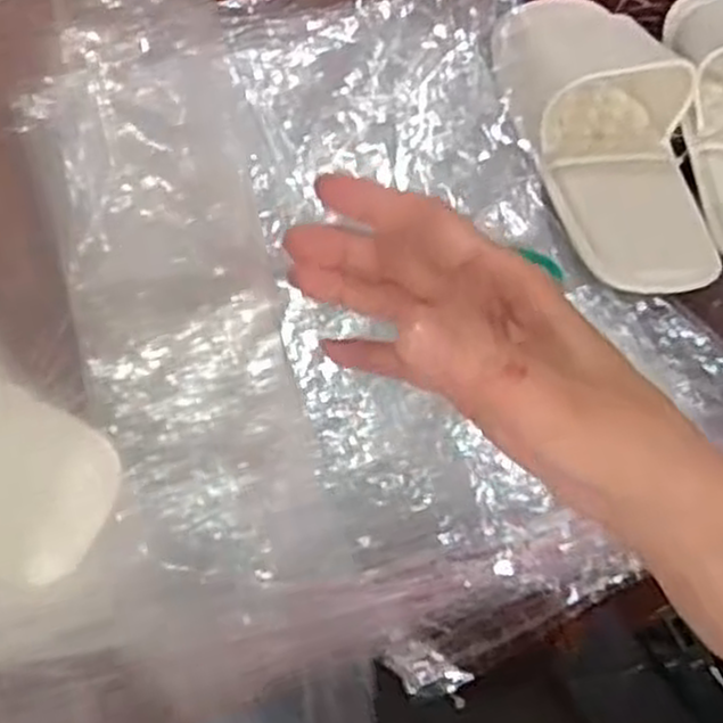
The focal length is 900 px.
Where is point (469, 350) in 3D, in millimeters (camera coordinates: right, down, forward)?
(29, -4, 262)

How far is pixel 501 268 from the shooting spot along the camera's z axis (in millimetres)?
310

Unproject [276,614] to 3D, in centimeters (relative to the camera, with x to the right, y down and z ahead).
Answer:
(-4.0, 11.4, 41.7)

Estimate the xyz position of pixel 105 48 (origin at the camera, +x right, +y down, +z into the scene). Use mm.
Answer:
(-153, -189, 513)

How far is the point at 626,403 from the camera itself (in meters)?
0.299

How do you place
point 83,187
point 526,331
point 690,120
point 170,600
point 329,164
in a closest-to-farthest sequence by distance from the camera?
point 526,331 < point 170,600 < point 83,187 < point 329,164 < point 690,120

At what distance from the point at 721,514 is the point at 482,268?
0.347 feet

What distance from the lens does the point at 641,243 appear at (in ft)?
1.923

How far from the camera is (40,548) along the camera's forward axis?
0.387 m

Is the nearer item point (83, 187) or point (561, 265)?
point (83, 187)

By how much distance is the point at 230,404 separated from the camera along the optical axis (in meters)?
0.483

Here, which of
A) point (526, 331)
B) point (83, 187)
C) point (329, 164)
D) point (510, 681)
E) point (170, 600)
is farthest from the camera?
point (510, 681)

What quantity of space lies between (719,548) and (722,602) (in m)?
0.025

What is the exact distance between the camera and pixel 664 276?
1.862ft

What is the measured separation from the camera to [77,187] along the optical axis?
1.657 feet

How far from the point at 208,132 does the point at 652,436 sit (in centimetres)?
33.3

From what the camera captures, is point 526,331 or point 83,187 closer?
point 526,331

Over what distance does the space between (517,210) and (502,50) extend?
0.337ft

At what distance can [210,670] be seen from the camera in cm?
42.3

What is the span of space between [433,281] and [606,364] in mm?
67

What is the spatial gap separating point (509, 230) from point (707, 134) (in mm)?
176

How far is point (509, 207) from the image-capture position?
573 mm

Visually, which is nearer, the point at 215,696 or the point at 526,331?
the point at 526,331
